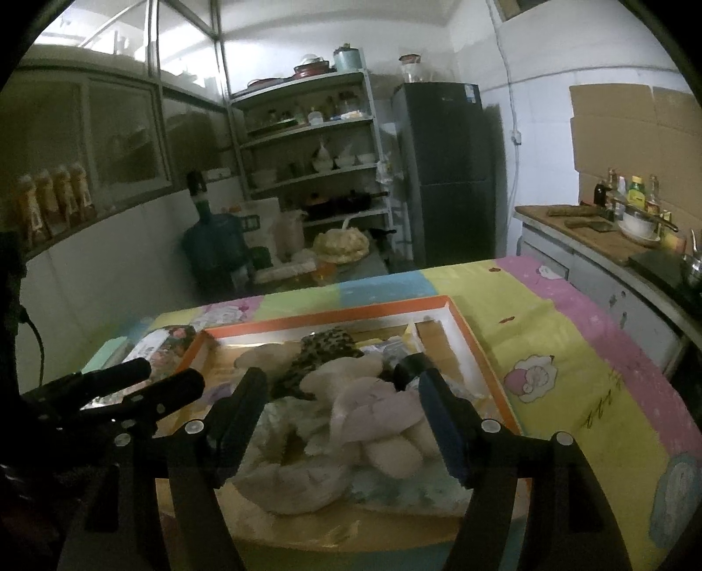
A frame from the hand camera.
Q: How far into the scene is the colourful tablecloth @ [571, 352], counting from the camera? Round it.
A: ~0.20 m
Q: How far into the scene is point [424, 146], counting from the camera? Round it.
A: ~1.49 m
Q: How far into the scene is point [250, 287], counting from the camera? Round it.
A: ~1.03 m
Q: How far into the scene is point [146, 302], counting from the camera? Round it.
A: ~0.70 m
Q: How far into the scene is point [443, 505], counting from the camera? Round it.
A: ~0.11 m
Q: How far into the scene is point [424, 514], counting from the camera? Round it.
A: ~0.11 m
